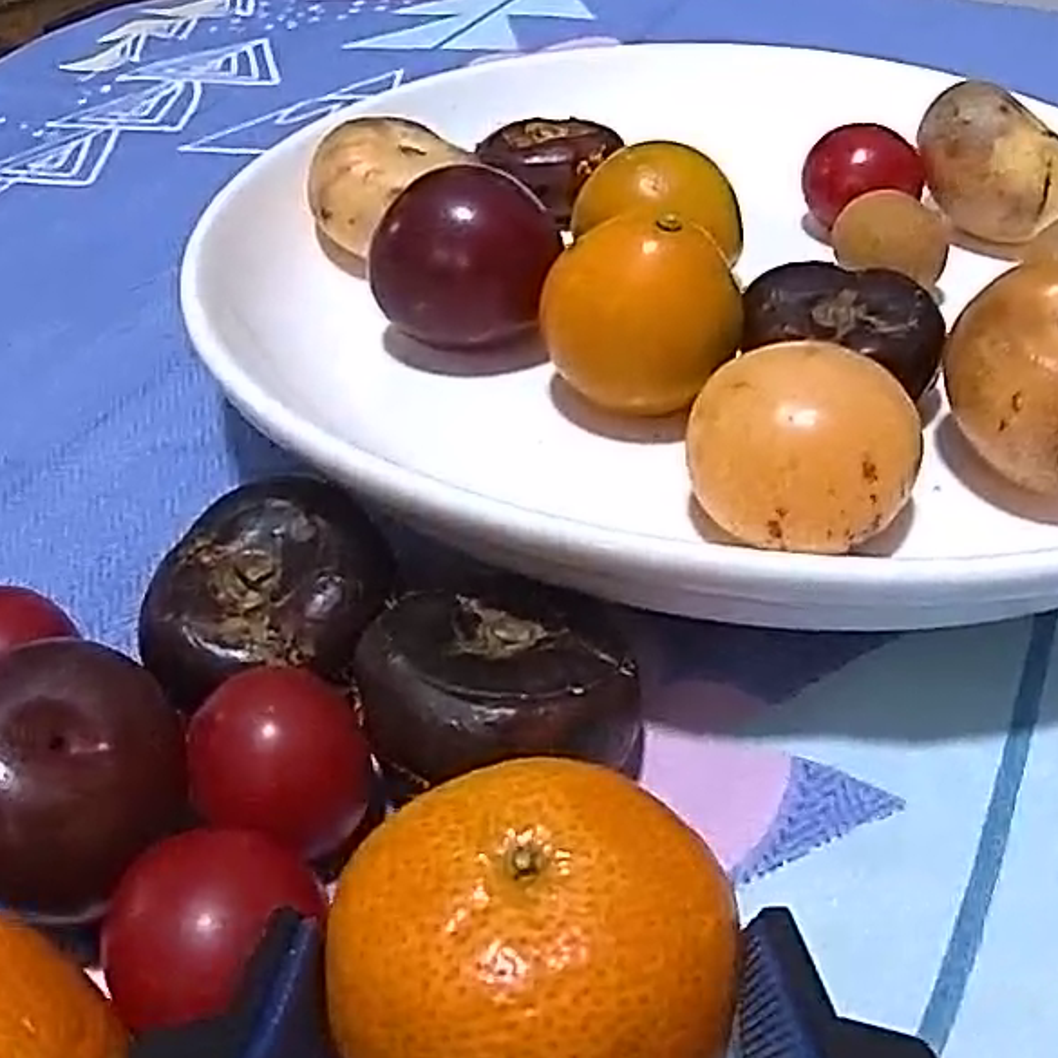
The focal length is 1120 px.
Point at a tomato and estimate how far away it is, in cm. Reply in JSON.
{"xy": [273, 742], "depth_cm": 14.5}
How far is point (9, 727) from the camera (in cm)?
13.5
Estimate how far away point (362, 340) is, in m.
0.238
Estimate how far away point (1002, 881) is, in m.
0.148
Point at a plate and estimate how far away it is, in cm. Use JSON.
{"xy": [263, 277], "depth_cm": 23.3}
